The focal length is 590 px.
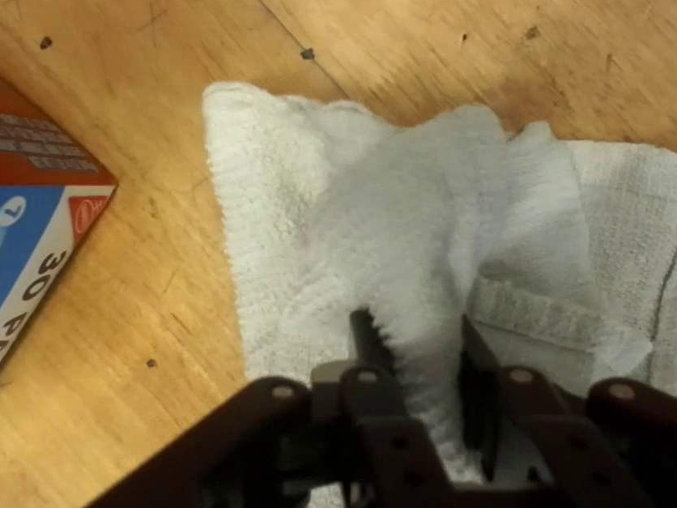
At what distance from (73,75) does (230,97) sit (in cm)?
8.9

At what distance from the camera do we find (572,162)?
0.201 metres

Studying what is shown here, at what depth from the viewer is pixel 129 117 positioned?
24.7 cm

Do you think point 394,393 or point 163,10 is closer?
point 394,393

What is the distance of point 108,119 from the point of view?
249 mm

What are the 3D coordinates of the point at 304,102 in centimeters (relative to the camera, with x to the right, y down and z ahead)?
(-1.3, -5.6, 21.9)

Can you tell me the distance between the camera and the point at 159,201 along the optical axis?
0.249 m

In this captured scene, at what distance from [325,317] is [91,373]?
14.1 centimetres

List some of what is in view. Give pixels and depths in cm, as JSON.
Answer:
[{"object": "cloth", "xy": [428, 211], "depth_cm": 16.6}]

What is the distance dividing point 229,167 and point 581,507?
0.161 m

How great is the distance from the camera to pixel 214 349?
25.3 centimetres

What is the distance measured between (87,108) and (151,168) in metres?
0.039

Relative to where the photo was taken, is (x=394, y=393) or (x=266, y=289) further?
(x=266, y=289)

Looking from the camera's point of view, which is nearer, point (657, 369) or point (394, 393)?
point (394, 393)

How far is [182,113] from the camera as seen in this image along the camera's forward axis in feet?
0.795

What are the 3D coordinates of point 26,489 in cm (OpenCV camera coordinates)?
(-15.3, 11.6, 27.9)

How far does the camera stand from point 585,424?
4.11 inches

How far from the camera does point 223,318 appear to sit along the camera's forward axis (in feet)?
0.822
